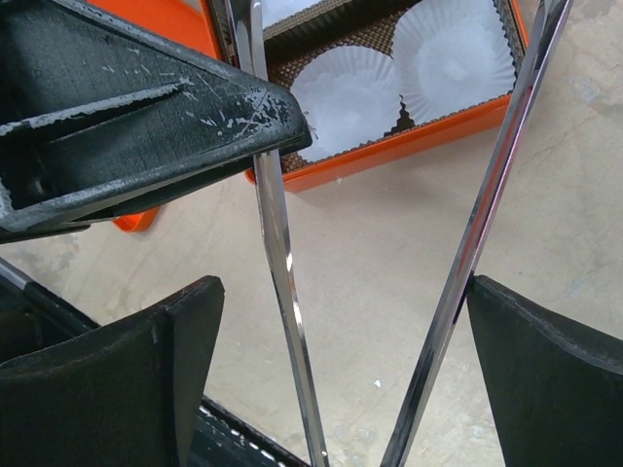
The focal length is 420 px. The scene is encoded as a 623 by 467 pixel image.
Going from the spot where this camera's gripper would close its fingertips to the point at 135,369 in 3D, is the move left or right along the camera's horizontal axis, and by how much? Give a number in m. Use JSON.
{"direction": "left", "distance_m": 0.048}

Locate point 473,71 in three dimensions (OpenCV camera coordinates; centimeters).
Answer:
(11.4, -11.4, 28.9)

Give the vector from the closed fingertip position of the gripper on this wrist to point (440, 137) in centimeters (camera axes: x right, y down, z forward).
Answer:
(7.5, -8.2, 13.0)

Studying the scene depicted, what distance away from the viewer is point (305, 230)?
13.79 inches

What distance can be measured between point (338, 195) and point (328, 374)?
14.7 centimetres

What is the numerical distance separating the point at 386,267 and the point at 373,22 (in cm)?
18.1

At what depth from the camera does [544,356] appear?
0.09 meters

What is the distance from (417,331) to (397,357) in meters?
0.03

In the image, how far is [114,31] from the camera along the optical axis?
120 millimetres

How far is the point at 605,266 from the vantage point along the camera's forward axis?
0.27m

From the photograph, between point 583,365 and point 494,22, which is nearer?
point 583,365

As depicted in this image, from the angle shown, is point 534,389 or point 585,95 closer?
point 534,389

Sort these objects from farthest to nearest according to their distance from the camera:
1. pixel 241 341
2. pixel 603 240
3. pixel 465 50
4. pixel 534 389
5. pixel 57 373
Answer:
pixel 241 341 > pixel 465 50 > pixel 603 240 > pixel 534 389 > pixel 57 373

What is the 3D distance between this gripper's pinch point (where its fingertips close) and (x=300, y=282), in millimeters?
207

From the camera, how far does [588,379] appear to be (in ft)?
0.23

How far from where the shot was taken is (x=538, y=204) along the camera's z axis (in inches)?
11.10

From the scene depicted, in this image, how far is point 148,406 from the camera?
3.83 inches

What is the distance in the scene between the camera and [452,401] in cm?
30.9

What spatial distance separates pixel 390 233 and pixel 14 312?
0.39 metres

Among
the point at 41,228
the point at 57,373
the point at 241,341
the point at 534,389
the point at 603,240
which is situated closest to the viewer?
the point at 57,373

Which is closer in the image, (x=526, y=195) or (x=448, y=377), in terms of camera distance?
(x=526, y=195)

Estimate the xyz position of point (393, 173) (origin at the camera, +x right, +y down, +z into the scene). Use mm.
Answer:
(63, -46, 321)

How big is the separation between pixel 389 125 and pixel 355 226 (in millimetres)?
83

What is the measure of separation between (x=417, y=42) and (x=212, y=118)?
0.753 feet

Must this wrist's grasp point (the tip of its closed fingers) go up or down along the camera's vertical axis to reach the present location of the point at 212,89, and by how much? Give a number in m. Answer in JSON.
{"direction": "up", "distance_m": 0.058}

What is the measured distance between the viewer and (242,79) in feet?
0.40

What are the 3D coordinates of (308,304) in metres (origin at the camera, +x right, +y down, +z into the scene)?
(-0.002, 0.058, 0.352)
